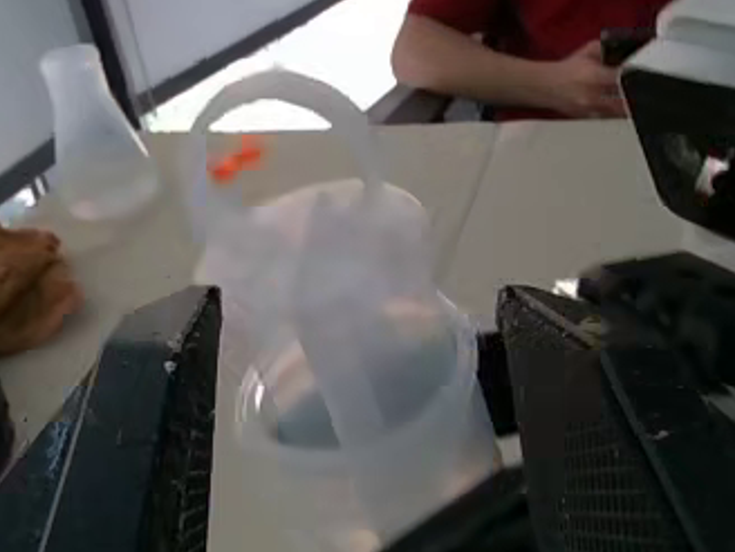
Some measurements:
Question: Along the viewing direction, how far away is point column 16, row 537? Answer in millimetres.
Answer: Approximately 63 millimetres

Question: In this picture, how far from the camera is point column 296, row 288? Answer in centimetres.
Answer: Approximately 12.6 centimetres

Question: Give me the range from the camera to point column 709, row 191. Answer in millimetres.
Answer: Approximately 182 millimetres

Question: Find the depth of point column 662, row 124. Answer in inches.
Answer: Approximately 7.2 inches

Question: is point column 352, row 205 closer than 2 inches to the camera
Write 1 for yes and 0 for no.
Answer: 0

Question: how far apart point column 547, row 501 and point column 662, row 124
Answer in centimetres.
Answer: Approximately 11.1 centimetres

